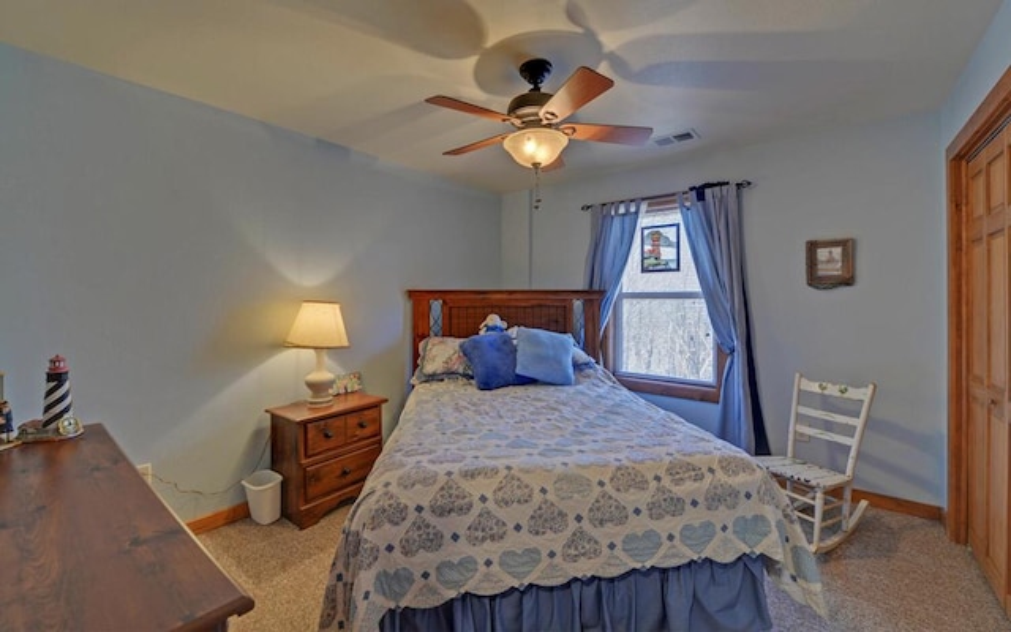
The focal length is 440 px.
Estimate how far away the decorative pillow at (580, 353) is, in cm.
341.2
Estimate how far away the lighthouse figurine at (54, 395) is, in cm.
154.7
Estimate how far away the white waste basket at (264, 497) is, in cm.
265.6
